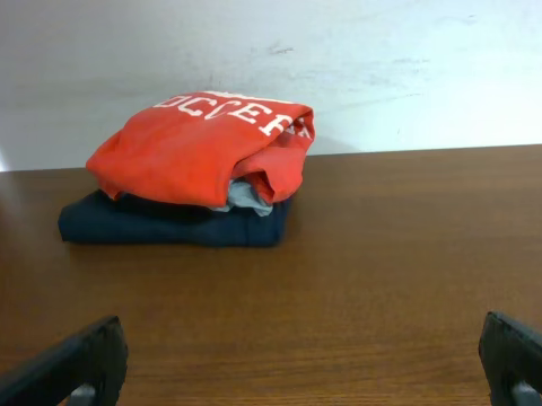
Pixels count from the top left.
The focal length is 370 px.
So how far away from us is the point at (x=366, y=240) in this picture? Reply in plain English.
It's about 0.404 m away.

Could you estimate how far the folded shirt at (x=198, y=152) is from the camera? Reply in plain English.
About 0.368 m from the camera.

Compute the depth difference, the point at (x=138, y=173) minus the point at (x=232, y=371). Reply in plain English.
0.097 m.

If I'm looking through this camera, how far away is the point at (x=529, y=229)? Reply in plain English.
The depth is 0.385 m.

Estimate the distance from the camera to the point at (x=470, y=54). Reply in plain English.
Roughly 0.521 m.

